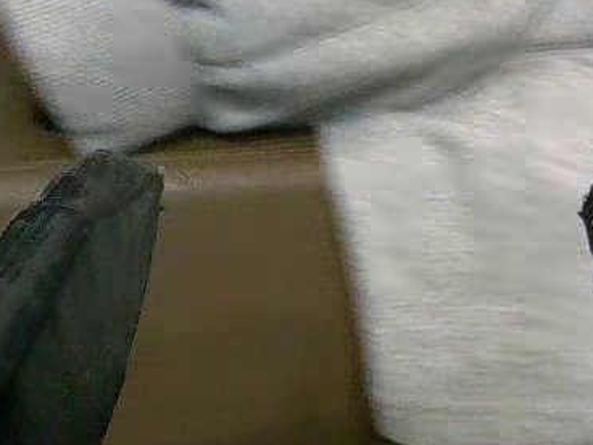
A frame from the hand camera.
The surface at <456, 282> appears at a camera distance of 23.3 cm.
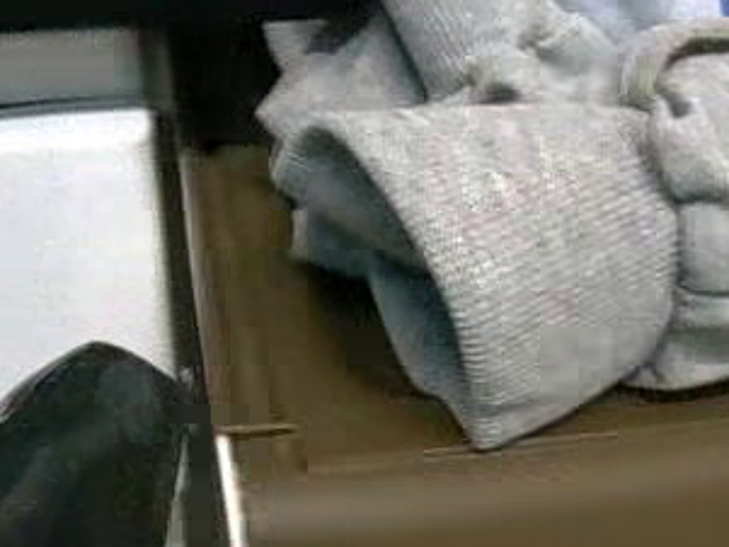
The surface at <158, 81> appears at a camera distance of 29.9 cm.
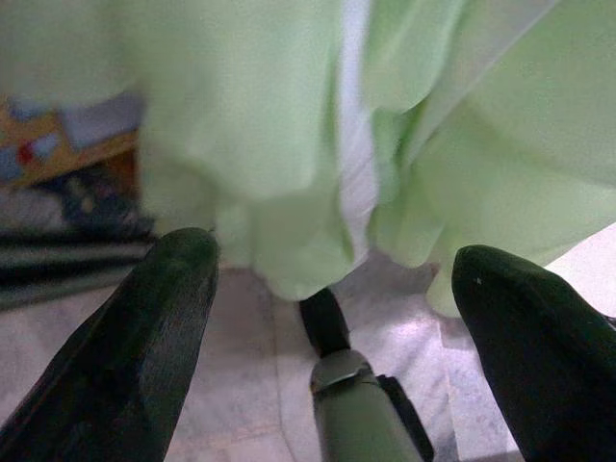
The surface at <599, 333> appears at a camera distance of 6.4 cm.
